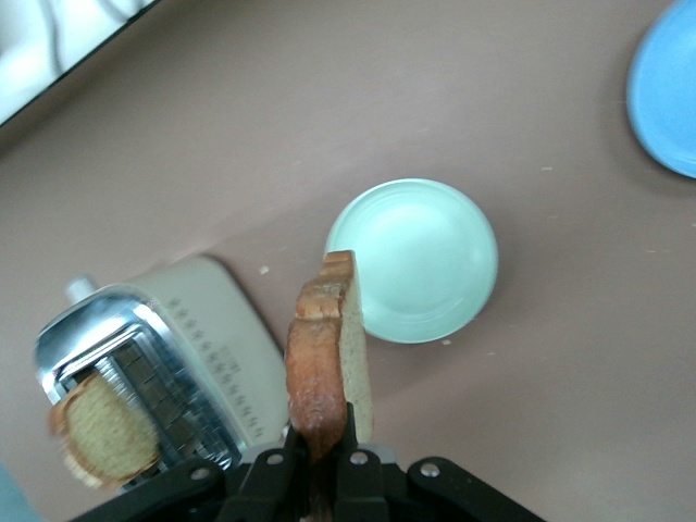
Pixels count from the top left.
**Which thirds line could the toaster reach without crossing the centre of the frame: right or left?**
left

**Suppose the toaster gets flicked horizontally so it leaves the picture as soon as possible. Does it go right or left?**
left

